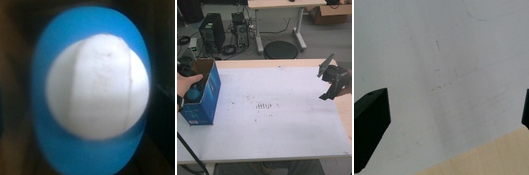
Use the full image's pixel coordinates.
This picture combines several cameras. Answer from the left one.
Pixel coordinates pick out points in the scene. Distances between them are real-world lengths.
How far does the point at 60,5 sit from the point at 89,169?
0.588ft

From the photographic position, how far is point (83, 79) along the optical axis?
7.4cm

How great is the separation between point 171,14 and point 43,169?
146 millimetres

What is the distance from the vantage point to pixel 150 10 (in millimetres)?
136

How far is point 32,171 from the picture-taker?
0.597 ft

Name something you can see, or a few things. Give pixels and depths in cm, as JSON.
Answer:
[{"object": "white cap", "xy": [96, 87], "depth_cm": 7.4}, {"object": "blue bottle", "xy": [87, 148], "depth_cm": 8.1}]

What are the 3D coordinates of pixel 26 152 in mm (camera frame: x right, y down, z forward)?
(-46, 49, 175)

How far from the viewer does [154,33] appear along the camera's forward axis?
0.133 m

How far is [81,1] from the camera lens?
0.228m

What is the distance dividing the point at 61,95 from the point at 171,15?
0.069 meters

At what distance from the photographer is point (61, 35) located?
84 millimetres

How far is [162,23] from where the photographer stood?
12.3 cm

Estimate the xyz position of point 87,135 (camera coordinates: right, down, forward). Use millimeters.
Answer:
(0, 15, 76)

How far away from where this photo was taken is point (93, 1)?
0.757 feet

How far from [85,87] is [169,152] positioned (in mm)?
41
